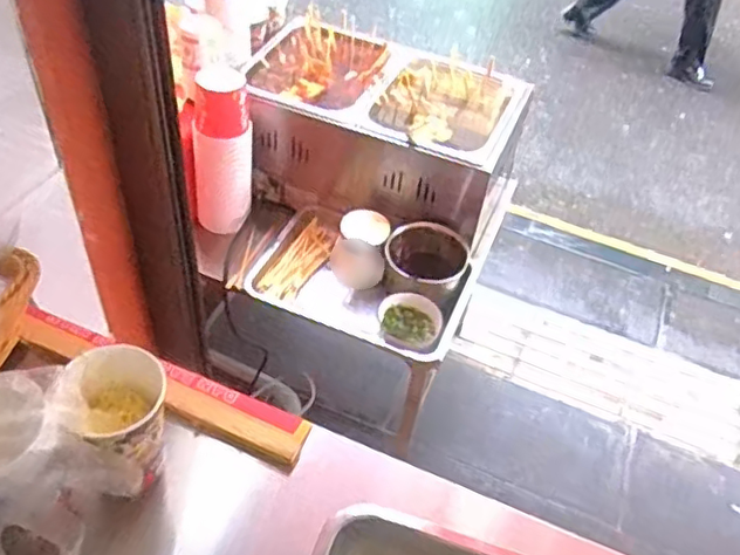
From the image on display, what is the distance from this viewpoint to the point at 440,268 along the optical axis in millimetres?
1252

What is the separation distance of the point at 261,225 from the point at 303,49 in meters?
0.356

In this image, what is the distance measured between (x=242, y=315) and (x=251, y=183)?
400 millimetres

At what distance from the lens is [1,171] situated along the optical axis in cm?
71.0

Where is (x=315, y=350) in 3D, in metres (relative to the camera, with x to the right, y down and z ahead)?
(-0.130, 0.174, 1.681)

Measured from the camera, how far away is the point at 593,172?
2.705 meters

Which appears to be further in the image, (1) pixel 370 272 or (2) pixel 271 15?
(2) pixel 271 15

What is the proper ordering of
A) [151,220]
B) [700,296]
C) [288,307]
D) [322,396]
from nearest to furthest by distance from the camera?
1. [151,220]
2. [288,307]
3. [322,396]
4. [700,296]

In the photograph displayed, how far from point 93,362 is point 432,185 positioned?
32.74 inches

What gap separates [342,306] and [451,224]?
0.255m

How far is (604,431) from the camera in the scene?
5.871 feet

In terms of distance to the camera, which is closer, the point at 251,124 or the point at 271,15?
the point at 251,124

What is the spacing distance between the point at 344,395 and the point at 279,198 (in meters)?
0.543

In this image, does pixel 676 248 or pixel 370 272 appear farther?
pixel 676 248

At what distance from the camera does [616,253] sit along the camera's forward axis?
2119 millimetres

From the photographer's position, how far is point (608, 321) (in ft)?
6.701

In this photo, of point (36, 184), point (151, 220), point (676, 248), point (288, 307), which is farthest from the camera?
point (676, 248)

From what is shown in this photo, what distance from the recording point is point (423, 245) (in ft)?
4.156

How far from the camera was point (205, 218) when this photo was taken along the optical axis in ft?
4.395

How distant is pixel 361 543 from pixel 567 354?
1.438m

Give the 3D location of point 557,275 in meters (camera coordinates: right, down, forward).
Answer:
(0.562, -0.005, 2.111)

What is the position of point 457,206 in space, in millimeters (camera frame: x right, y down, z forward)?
(163, -133, 1323)

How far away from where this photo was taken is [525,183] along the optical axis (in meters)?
2.540
